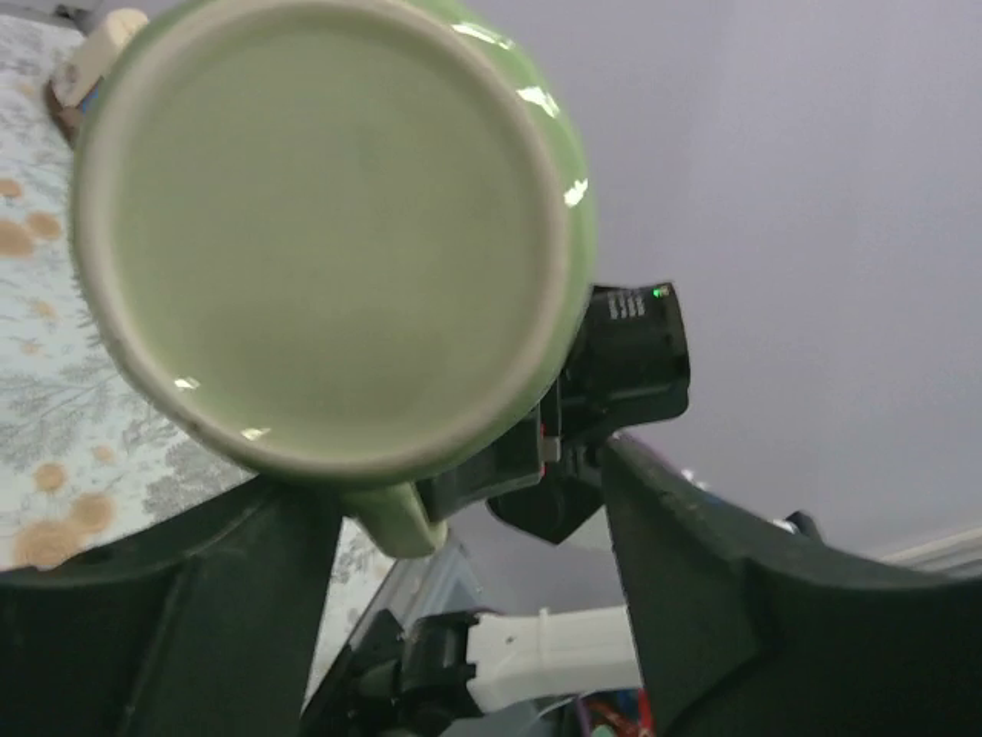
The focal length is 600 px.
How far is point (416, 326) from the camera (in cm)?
9.3
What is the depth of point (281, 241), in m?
0.090
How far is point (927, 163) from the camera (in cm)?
56.2
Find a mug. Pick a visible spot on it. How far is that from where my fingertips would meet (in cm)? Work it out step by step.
Where the fingertips would meet: pixel (473, 447), depth: about 14.9 cm
Mug: pixel (335, 229), depth: about 9.0 cm
Ahead = object depth - fingertip depth = 9.0 - 14.9 = -5.9 cm
Right of the fingertips: about -2.0 cm
Down from the fingertips: about -4.0 cm
Distance = sqrt(ahead^2 + right^2 + down^2) = sqrt((-5.9)^2 + (-2.0)^2 + (-4.0)^2) = 7.4 cm
